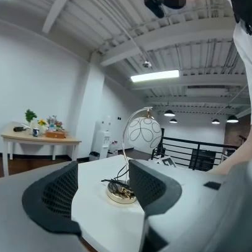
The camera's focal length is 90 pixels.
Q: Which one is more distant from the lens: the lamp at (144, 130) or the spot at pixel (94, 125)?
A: Of the lamp at (144, 130) and the spot at pixel (94, 125), the one sitting further away is the spot at pixel (94, 125).
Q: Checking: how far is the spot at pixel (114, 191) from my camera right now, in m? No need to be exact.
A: The z-distance from the camera to the spot at pixel (114, 191) is 0.4 m.
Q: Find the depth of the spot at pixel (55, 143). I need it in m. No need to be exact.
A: Along the camera's viewing axis, the spot at pixel (55, 143) is 1.0 m out.
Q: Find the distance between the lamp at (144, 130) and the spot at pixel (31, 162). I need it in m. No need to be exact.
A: distance from the lamp at (144, 130) to the spot at pixel (31, 162) is roughly 2.2 m
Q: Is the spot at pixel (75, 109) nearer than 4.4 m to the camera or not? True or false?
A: true
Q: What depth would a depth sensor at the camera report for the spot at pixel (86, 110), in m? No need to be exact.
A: Relative to the camera, the spot at pixel (86, 110) sits at a depth of 2.1 m.
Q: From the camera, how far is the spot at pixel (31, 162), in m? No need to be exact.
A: The spot at pixel (31, 162) sits 1.2 m from the camera.
